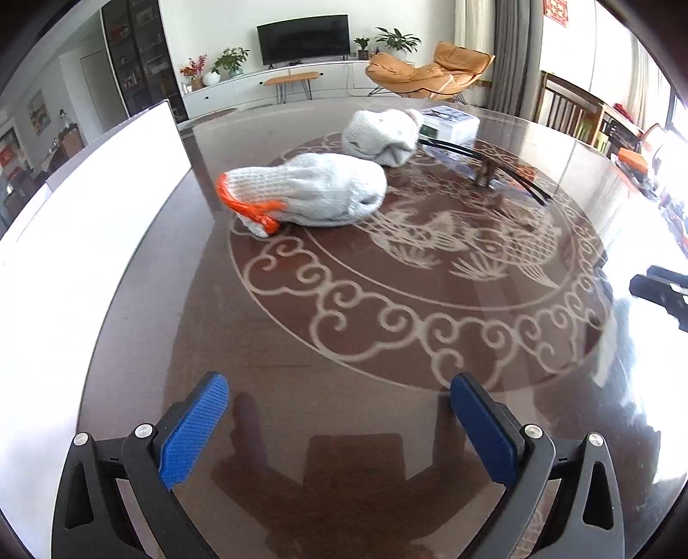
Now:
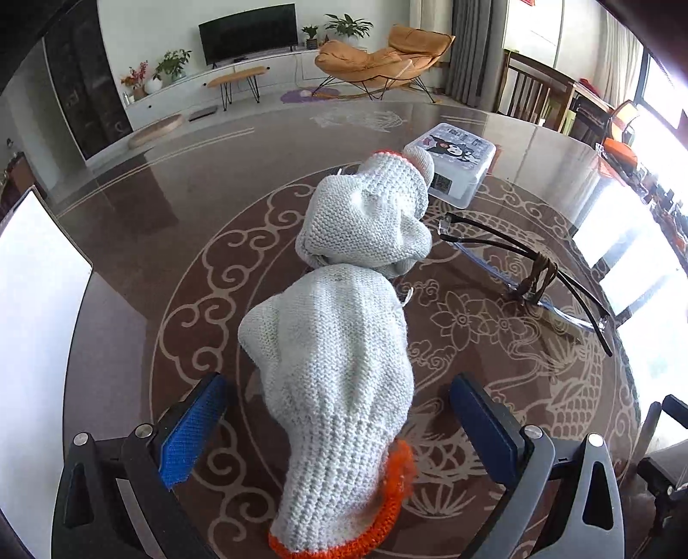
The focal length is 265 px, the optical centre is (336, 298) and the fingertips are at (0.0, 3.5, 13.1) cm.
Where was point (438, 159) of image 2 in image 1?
[429, 118]
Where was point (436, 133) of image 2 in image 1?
[434, 109]
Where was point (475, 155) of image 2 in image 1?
[458, 119]
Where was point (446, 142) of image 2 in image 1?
[439, 112]
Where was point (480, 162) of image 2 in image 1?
[459, 122]
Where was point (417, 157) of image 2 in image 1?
[413, 114]
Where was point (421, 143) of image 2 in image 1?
[421, 111]
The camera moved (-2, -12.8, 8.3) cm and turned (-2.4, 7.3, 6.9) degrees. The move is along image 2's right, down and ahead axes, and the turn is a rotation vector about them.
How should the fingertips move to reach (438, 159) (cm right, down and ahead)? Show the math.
Same point in image 1: (429, 118)
Lens distortion: too large to triangulate
Estimated depth ≈ 15.6 cm
Right of the camera ≈ 7.1 cm
Down from the camera ≈ -9.7 cm
From the fingertips = (right, down, depth) - fingertips = (7.1, -9.7, 15.6) - (0.0, 3.5, 13.1) = (7.1, -13.2, 2.5) cm
If I closed now, would that point be between the fingertips? no
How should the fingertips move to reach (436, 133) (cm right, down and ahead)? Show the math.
Same point in image 1: (434, 109)
Lens distortion: too large to triangulate
Estimated depth ≈ 17.9 cm
Right of the camera ≈ 8.3 cm
Down from the camera ≈ -13.8 cm
From the fingertips = (right, down, depth) - fingertips = (8.3, -13.8, 17.9) - (0.0, 3.5, 13.1) = (8.3, -17.3, 4.8) cm
If I closed now, would that point be between the fingertips? no
